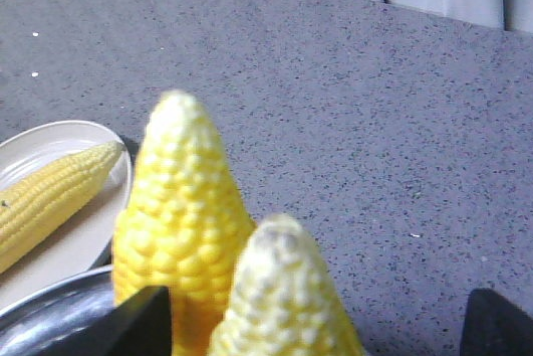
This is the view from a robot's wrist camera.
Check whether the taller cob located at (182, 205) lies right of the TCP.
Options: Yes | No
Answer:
No
